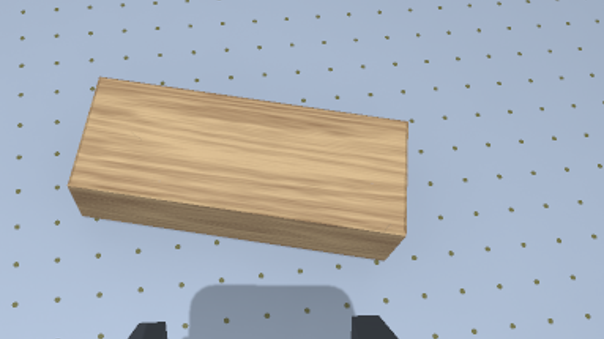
Own-frame vertical gripper shift toward pixel (166,98): up
pixel (473,210) side-to-side offset from the fingertips (cm): right: 7
lateral correction for pixel (166,98): left
